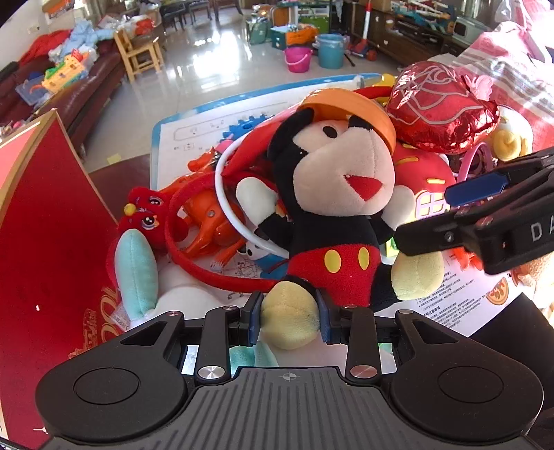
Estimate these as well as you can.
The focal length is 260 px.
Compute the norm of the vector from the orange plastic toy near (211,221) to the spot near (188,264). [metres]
~0.056 m
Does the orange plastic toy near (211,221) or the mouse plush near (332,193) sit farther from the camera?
The orange plastic toy.
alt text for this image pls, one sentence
Wrist-camera view of a black gripper in front of a black and red mouse plush on a pile of colorful toys, with a tiled floor behind.
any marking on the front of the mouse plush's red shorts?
Yes, there are two yellow oval button shapes on the front of the shorts.
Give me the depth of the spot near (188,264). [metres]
Around 0.212 m.
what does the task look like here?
The gripper seems to be picking up or sorting soft toys from a cluttered pile.
